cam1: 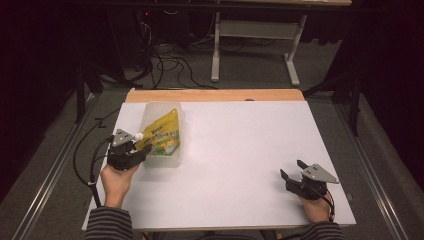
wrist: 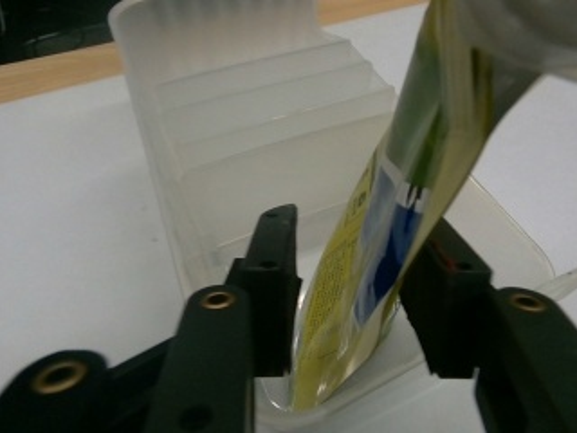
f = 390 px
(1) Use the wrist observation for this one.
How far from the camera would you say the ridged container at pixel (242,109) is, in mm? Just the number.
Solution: 213
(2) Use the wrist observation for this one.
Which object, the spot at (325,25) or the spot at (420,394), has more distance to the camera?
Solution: spot at (325,25)
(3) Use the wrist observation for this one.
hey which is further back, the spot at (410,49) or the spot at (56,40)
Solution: spot at (56,40)
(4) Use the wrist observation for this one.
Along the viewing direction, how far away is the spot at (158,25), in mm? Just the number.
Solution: 227
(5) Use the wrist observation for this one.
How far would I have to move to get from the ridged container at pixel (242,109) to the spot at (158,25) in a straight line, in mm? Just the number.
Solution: 73
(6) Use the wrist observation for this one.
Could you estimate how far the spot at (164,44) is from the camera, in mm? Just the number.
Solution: 234
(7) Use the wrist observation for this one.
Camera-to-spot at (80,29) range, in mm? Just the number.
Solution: 1567
